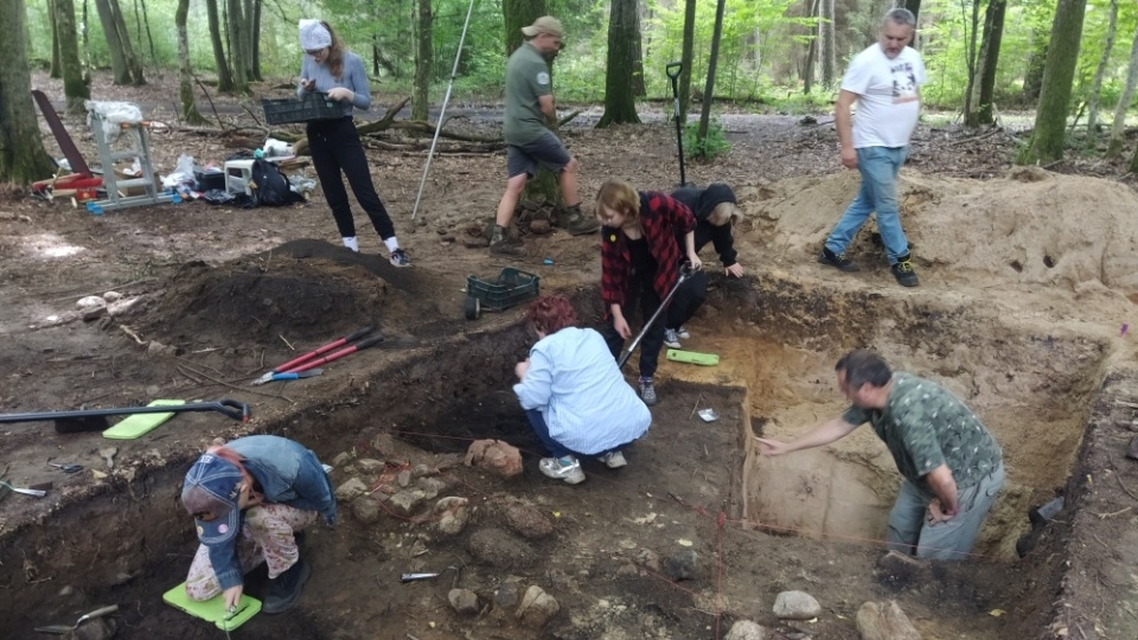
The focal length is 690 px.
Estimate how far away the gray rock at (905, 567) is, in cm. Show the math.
Edges: (874, 571), (929, 571)
Actual size ≈ 26.8 cm
Apparent size = 929 − 874 = 55 px
Distance from the camera = focal length × actual size ÷ apparent size = 690 × 26.8 ÷ 55 = 336.2 cm
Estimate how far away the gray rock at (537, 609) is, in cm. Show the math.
Edges: (546, 592), (522, 624)
Actual size ≈ 17.4 cm
Apparent size = √((546 − 522)² + (624 − 592)²) = 40 px
Distance from the camera = focal length × actual size ÷ apparent size = 690 × 17.4 ÷ 40 = 300.1 cm
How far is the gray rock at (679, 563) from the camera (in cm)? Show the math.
Edges: (663, 565), (698, 565)
Actual size ≈ 17.0 cm
Apparent size = 698 − 663 = 35 px
Distance from the camera = focal length × actual size ÷ apparent size = 690 × 17.0 ÷ 35 = 335.1 cm
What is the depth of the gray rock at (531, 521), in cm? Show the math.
Edges: (509, 505), (546, 537)
Actual size ≈ 25.2 cm
Apparent size = √((546 − 509)² + (537 − 505)²) = 49 px
Distance from the camera = focal length × actual size ÷ apparent size = 690 × 25.2 ÷ 49 = 354.9 cm
